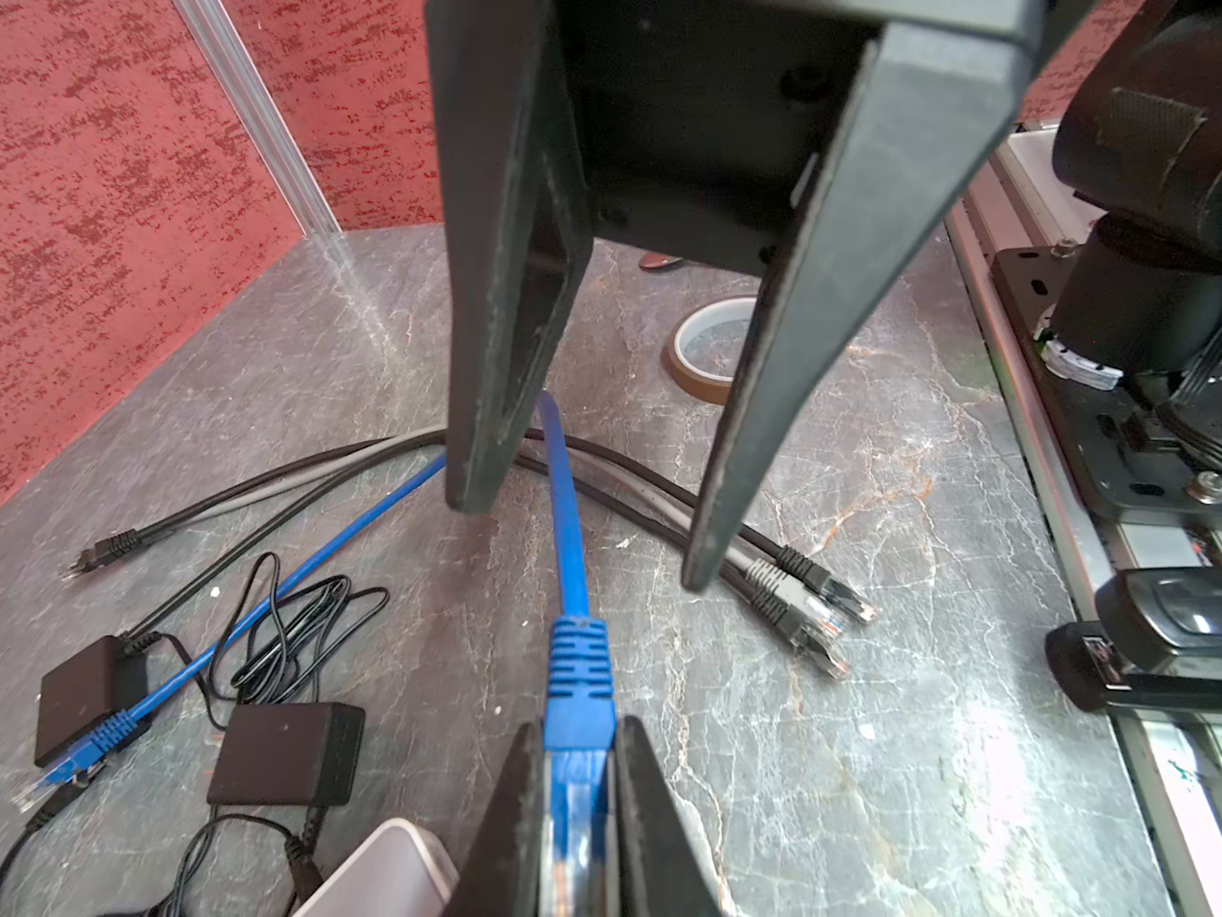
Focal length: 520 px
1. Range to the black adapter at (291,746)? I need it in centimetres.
It's 20.8 cm away.
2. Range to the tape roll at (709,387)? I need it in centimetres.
It's 31.5 cm away.
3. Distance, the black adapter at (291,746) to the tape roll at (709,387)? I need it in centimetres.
Approximately 26.8 cm.
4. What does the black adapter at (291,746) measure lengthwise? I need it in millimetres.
I'd say 55 mm.
